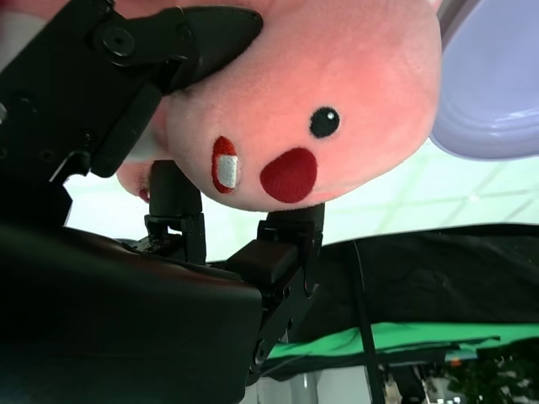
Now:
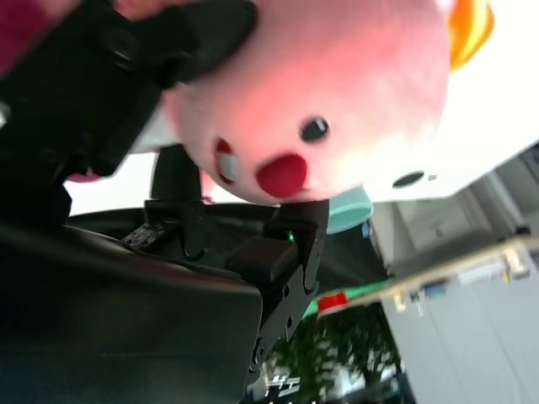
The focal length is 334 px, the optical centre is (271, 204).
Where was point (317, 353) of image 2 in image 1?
[504, 382]
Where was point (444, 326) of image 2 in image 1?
out of view
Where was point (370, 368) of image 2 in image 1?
out of view
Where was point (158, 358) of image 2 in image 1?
on the gripper
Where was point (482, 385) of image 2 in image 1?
out of view
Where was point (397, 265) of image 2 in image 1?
out of view
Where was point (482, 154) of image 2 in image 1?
out of view
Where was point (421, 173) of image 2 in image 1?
out of view
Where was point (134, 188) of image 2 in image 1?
[389, 216]
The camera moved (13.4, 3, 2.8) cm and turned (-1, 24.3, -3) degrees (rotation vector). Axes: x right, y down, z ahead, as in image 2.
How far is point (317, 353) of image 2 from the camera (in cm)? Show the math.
Same point in image 1: (504, 382)
Lens distortion: small
Without the rotation = (504, 382) rotated by (1, -24.3, 3) degrees = (325, 353)
Parallax in x = 325 - 317 = 8 px, too small to triangulate
Depth by eye ≈ 429.5 cm
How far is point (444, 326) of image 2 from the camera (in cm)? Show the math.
Same point in image 1: out of view, so can't triangulate
Depth by eye ≈ 205.0 cm
